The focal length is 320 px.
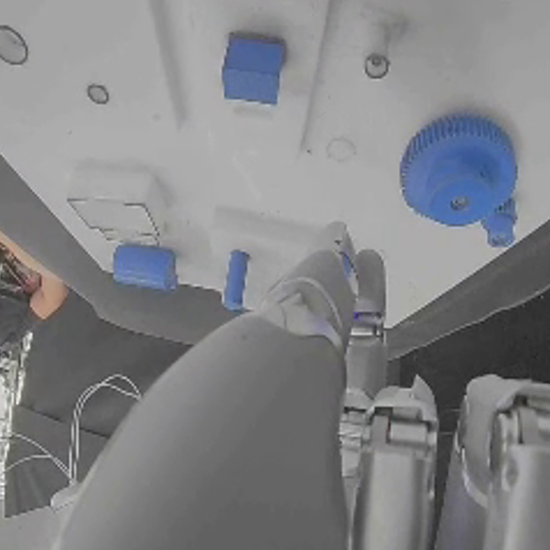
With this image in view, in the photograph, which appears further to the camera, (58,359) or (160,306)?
(58,359)

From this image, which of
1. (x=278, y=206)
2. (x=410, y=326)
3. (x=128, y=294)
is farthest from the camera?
(x=128, y=294)

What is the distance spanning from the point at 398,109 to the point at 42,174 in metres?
0.253

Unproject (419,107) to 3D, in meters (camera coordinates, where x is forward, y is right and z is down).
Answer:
(0.138, 0.068, -0.067)

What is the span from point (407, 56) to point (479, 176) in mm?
56

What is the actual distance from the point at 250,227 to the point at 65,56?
0.150 m

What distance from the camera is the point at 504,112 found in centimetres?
12.2

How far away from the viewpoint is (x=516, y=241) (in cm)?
18.8

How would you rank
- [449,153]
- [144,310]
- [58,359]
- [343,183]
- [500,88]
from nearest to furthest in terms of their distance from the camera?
1. [500,88]
2. [449,153]
3. [343,183]
4. [144,310]
5. [58,359]

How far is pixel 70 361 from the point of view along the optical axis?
1179mm

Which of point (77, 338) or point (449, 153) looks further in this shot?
point (77, 338)

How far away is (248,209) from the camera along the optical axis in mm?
230

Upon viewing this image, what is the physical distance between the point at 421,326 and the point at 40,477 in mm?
1555

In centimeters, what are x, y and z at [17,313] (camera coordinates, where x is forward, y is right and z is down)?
(90.7, -93.2, 6.3)

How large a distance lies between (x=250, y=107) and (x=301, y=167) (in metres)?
0.053

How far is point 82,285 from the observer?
49.4 centimetres

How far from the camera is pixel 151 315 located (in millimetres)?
585

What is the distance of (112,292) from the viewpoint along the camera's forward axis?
19.74 inches

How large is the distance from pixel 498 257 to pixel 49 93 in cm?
32.2

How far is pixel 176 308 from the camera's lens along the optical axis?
0.513 metres

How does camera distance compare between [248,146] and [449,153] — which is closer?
[449,153]

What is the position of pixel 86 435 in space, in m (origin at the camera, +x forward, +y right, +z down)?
(1.075, -0.786, 0.502)

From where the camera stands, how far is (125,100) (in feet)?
0.476
